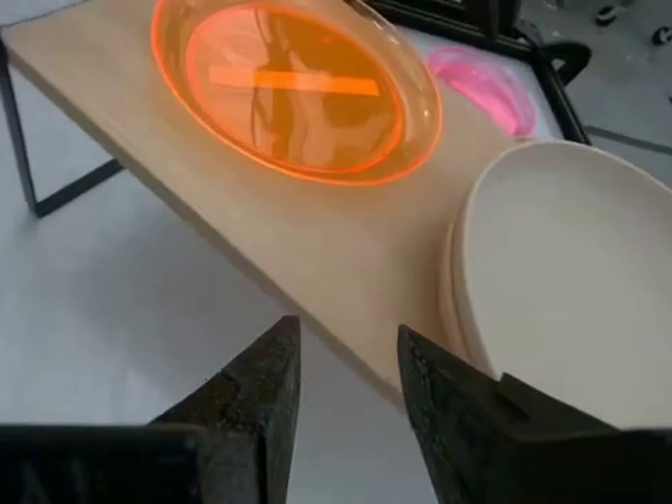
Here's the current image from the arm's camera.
Operator: what's the gap in depth from the surface at [318, 268] to the surface at [410, 206]
No need to be exact.
Robot: Just about 4 cm.
Operator: what's the gap in depth from the surface at [112, 241] to the surface at [668, 39]
No need to be exact.
Robot: Just about 288 cm.
Operator: what's the gap in depth from the surface at [422, 384] to the surface at [625, 214]
No need to be exact.
Robot: Just about 17 cm.
Operator: the depth at the surface at [633, 347]? No need to be exact.
Robot: About 23 cm from the camera.
Operator: How much is the distance from the surface at [112, 241] to the surface at [410, 206]? No need to be exact.
Robot: It's about 21 cm.
Operator: How far does the surface at [318, 268] sit from the surface at [633, 347]? No need to be exact.
Robot: Around 16 cm, point to point.
Operator: Estimate the true distance between the surface at [625, 214] and the surface at [422, 384]. No need to be exact.
Robot: I'd say 23 cm.
